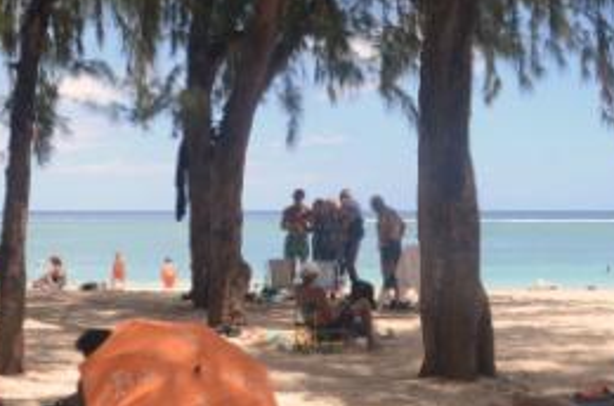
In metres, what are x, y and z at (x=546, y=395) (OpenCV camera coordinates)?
(1.82, 1.48, 8.57)

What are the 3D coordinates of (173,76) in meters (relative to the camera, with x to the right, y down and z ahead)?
(-2.02, -1.91, 16.34)

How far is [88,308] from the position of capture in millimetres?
15507

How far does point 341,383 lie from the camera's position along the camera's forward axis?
9.39 meters

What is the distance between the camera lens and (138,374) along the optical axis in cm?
634

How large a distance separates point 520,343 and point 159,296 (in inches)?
296

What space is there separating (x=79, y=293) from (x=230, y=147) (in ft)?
18.7

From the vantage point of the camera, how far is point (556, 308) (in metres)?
16.4

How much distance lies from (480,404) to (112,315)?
7.22 metres

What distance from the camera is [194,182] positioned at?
53.5 ft

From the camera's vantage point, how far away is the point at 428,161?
32.7 ft

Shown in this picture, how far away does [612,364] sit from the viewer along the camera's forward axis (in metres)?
10.6

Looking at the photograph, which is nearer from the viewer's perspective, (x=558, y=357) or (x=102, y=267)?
(x=558, y=357)

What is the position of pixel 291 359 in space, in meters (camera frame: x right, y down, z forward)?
(-0.16, 1.55, 10.74)

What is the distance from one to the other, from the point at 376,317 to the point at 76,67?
5.45 meters

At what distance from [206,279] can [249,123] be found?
10.7 ft

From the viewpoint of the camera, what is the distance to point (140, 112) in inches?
582

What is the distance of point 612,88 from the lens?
1605 centimetres

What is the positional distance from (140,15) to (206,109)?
3.99 metres
